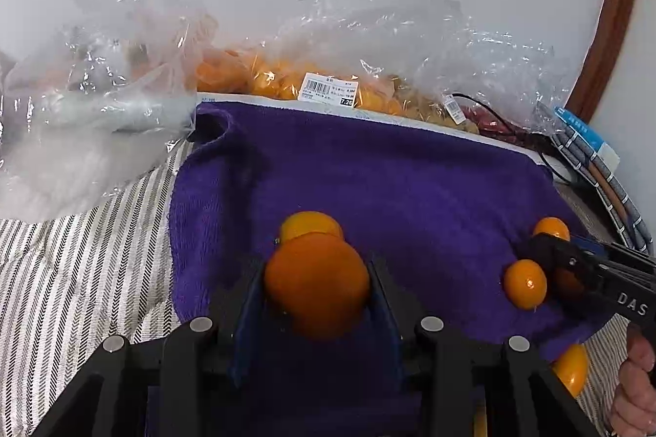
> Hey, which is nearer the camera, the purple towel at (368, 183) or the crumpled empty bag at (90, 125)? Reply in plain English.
The crumpled empty bag, it seems.
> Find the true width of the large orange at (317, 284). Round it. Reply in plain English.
About 3 cm.
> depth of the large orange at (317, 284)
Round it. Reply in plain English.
Around 10 cm.
